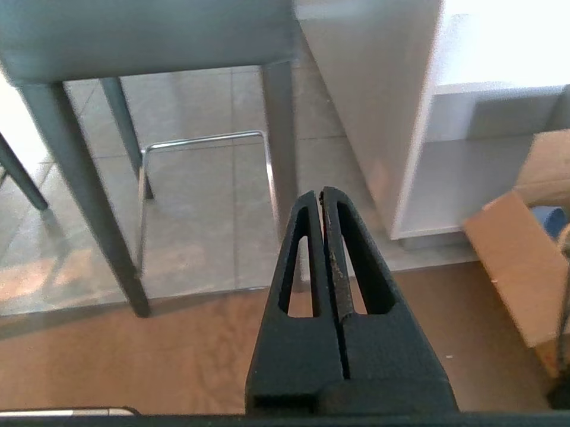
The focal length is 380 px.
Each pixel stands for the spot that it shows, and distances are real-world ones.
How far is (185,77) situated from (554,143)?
4.679 feet

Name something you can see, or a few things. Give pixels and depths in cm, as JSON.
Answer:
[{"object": "cardboard box", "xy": [528, 267], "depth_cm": 67.1}, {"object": "bar stool", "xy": [136, 35], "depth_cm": 46.7}, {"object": "wooden floor", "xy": [148, 362], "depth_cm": 76.2}]

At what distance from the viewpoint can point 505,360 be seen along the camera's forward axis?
73.5 cm

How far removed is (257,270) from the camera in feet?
3.002

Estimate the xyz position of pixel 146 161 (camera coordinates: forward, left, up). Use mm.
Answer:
(1029, 371, 138)

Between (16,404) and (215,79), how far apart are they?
1.329 metres

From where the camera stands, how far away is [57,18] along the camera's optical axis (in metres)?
0.442

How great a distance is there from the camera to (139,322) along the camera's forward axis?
82.7cm

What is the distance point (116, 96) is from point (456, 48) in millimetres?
737

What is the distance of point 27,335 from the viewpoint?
0.814m

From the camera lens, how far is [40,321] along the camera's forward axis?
83.9 centimetres

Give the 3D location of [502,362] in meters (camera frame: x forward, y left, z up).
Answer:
(0.731, -0.427, -0.293)

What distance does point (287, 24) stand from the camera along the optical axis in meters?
0.482

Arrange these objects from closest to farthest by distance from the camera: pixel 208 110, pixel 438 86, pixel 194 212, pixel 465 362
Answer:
pixel 438 86
pixel 465 362
pixel 194 212
pixel 208 110

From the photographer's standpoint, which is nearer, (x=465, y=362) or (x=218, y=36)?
(x=218, y=36)

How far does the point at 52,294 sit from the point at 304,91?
3.712 ft

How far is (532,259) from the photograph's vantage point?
0.670 metres

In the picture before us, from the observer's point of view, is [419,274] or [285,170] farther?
[419,274]
